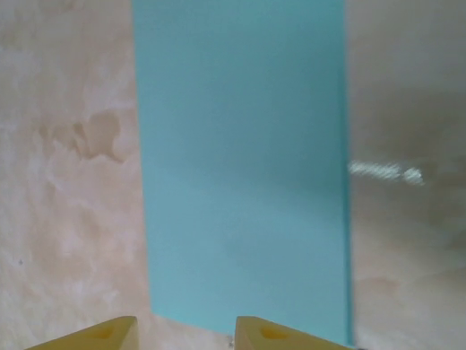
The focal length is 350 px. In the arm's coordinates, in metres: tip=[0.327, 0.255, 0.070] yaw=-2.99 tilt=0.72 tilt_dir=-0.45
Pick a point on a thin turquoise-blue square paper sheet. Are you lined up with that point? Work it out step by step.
Thin turquoise-blue square paper sheet: at (240, 58)
Going straight down, the gripper lands at: (276, 277)
Offset right in the image ≈ -0.015 m
Offset up in the image ≈ 0.089 m
Image right, in the arm's axes = (cos(yaw), sin(yaw)) = (cos(-2.99), sin(-2.99)) = (-0.989, -0.151)
Image up, in the arm's axes = (-sin(yaw), cos(yaw)) = (0.151, -0.989)
Move = offset right * image right + offset up * image up = -0.015 * (-0.989, -0.151) + 0.089 * (0.151, -0.989) = (0.028, -0.086) m
New position = tip + move = (0.327, 0.255) + (0.028, -0.086) = (0.355, 0.169) m
Distance to move = sqrt(0.028^2 + (-0.086)^2) = 0.090 m
Lined up (within 0.02 m)? 0.090 >= 0.02, so no
